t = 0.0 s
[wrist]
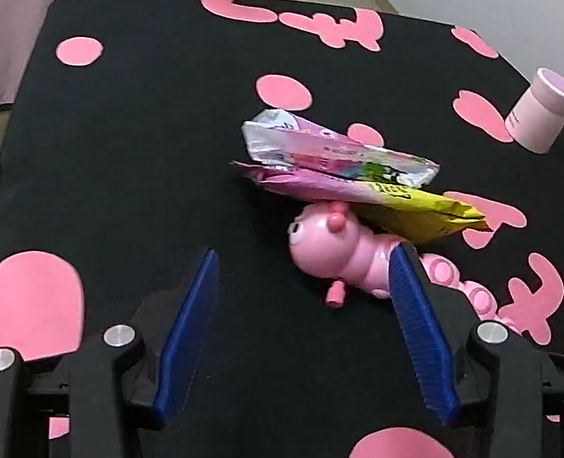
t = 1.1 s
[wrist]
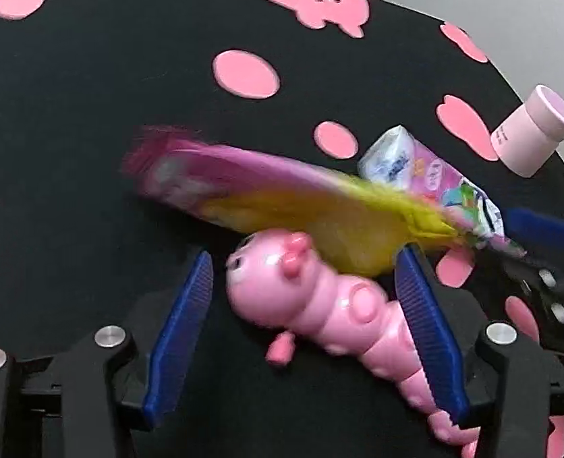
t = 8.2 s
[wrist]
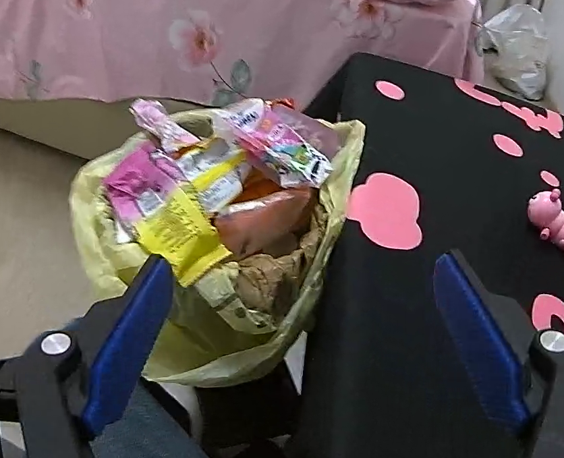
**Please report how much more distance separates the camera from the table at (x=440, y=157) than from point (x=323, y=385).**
Just about 0.168 m.

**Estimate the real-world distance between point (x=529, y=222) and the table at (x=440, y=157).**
That's roughly 0.116 m.

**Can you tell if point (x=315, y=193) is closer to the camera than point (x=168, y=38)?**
Yes

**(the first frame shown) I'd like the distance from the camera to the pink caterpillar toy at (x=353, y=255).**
0.191 m or so.

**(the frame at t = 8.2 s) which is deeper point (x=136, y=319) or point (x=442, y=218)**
I'd go with point (x=442, y=218).

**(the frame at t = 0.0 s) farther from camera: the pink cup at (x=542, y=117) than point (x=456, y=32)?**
No

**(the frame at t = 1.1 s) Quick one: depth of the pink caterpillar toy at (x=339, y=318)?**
Maybe 0.153 m.

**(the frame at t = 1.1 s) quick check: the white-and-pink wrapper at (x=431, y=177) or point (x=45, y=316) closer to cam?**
That would be point (x=45, y=316).

